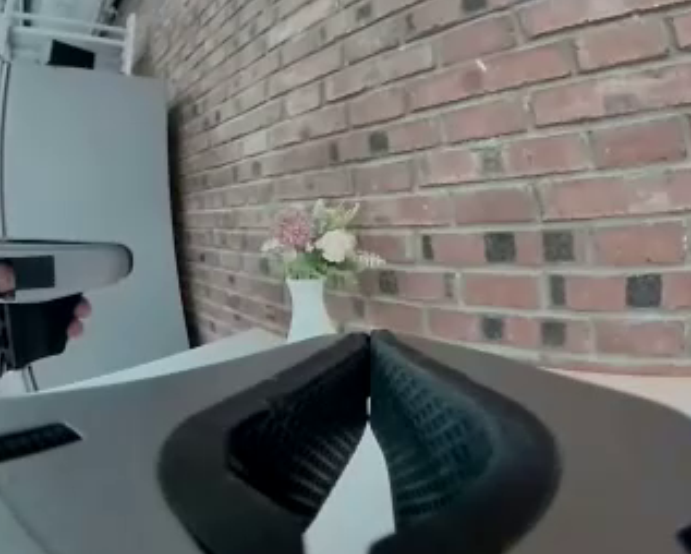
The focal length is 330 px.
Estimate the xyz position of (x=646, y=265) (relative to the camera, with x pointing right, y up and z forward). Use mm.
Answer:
(359, -12, 320)

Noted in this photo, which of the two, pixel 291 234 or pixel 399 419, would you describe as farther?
pixel 291 234

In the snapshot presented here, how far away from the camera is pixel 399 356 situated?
0.337 feet

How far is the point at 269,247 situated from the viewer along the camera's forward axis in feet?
1.493

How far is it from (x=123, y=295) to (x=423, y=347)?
1.123 metres

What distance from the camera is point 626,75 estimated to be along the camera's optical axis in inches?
10.29

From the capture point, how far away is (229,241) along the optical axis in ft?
3.055

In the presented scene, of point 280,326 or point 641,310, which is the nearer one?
point 641,310

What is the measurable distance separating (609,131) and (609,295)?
0.673ft

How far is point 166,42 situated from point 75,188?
78.4cm

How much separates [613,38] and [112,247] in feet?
1.813

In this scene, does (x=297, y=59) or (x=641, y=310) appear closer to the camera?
(x=641, y=310)

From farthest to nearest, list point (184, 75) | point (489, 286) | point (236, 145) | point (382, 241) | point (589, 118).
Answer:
1. point (184, 75)
2. point (236, 145)
3. point (382, 241)
4. point (489, 286)
5. point (589, 118)

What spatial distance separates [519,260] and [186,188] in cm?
107.3

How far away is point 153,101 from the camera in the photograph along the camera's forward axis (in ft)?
2.990

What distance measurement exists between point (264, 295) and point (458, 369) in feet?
2.653

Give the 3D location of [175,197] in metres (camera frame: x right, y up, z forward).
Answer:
(-0.652, 0.270, 1.166)

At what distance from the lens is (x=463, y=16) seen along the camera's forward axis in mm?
357

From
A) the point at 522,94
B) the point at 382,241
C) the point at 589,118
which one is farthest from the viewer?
the point at 382,241

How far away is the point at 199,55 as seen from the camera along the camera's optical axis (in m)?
0.888

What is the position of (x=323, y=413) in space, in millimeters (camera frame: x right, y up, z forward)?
(-6, -39, 97)

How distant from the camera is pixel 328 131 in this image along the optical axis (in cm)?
58.6

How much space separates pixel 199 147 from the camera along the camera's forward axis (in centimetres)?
96.6
